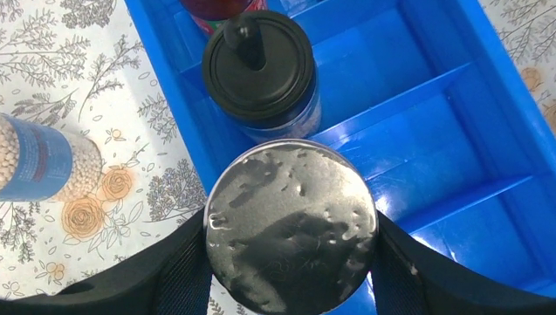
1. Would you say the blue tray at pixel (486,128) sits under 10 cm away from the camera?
no
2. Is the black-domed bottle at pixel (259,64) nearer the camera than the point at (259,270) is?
no
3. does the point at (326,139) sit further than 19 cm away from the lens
yes
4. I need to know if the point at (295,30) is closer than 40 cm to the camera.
yes
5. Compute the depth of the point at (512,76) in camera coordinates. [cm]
approx. 21.0 cm
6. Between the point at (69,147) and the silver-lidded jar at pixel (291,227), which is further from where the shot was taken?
the point at (69,147)
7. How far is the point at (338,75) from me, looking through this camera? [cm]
approx. 30.9 cm
